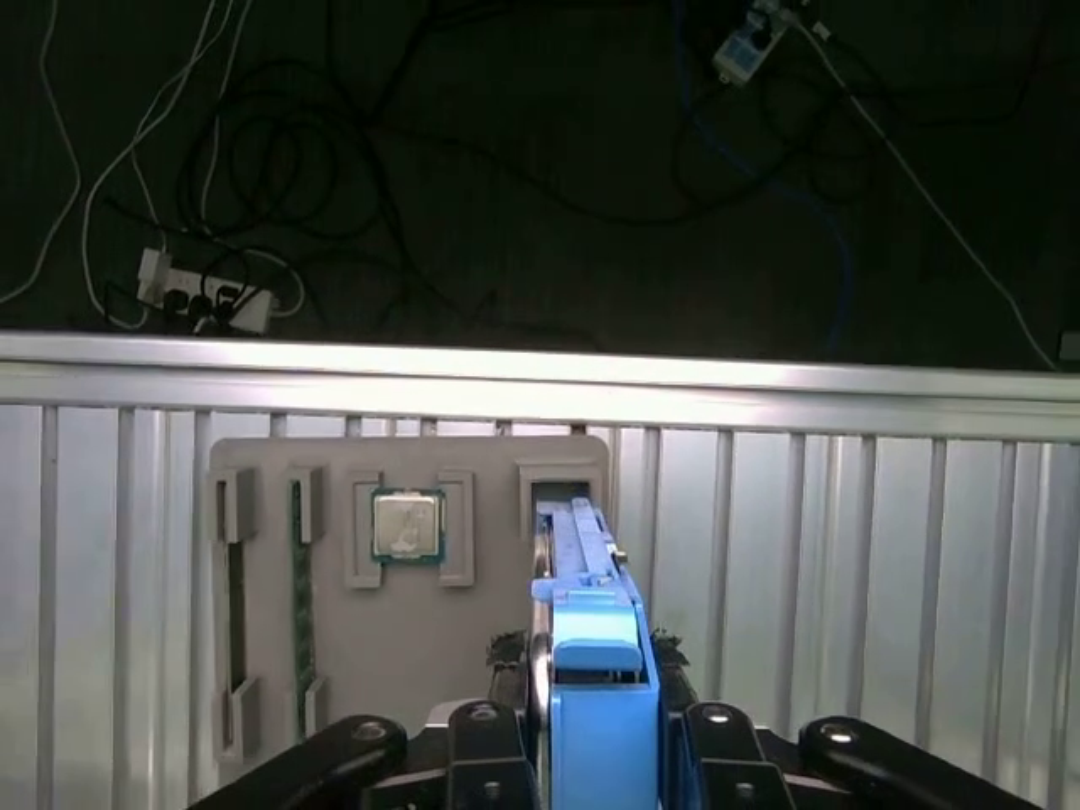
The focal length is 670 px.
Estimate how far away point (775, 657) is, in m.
0.361
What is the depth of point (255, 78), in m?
1.123
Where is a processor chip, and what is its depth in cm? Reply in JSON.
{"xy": [407, 535], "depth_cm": 33.1}
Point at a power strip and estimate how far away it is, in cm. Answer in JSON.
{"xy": [189, 287], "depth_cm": 111.8}
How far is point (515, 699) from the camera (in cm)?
12.2
